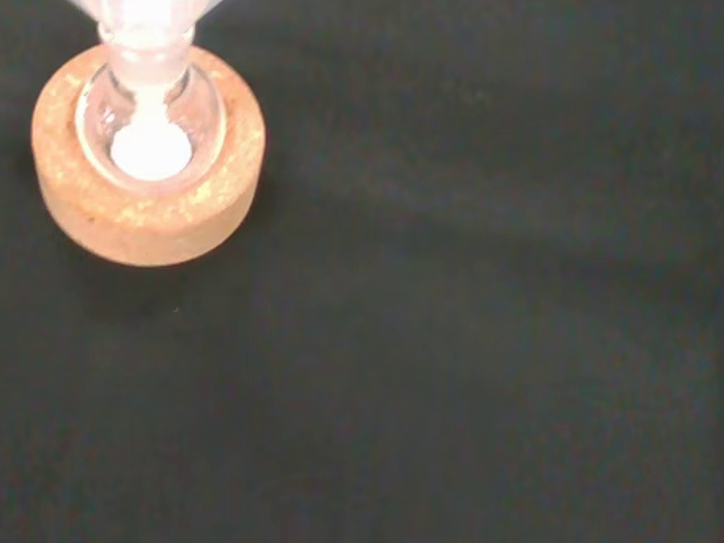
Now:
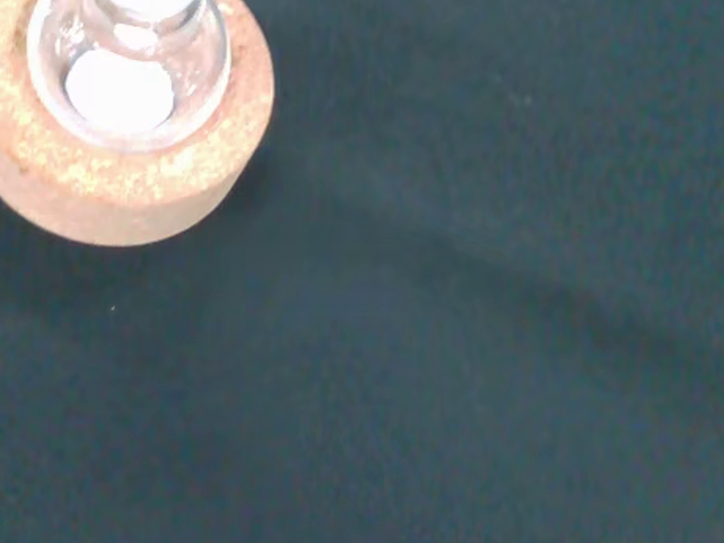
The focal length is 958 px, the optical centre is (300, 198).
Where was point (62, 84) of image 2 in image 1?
[107, 154]
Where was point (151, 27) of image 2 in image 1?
[161, 100]
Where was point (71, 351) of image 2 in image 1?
[151, 349]
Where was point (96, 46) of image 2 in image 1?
[126, 122]
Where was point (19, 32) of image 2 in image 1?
[70, 123]
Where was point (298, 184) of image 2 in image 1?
[302, 196]
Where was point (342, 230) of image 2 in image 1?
[343, 225]
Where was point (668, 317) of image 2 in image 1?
[626, 245]
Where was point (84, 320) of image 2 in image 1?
[156, 325]
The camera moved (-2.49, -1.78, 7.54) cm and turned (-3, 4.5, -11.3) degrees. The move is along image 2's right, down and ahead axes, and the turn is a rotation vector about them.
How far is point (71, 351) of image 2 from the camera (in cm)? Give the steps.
Same point in image 1: (151, 349)
Lens distortion: small
Without the rotation = (151, 349) rotated by (3, -4.5, 11.3) degrees = (52, 261)
Shift in y = 261 − 351 = -90 px
Pixels from centre = 261 − 198 = 63 px
Depth = (focal length × move down − pixels from centre × move ahead) ÷ shift = (958 × (-1.78) − 63 × 7.54) ÷ (-90) = (-1705.24 − 475.02) ÷ (-90) = -2180.26 ÷ (-90) = 24.2 cm
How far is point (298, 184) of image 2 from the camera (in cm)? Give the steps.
Same point in image 1: (302, 196)
Lens distortion: small
Without the rotation = (302, 196) rotated by (3, -4.5, 11.3) degrees = (232, 139)
Shift in x = 232 − 298 = -66 px
Pixels from centre = 232 − 300 = -68 px
Depth = (focal length × move right − pixels from centre × move ahead) ÷ shift = (958 × (-2.49) − (-68) × 7.54) ÷ (-66) = (-2385.42 − (-512.72)) ÷ (-66) = -1872.7 ÷ (-66) = 28.4 cm
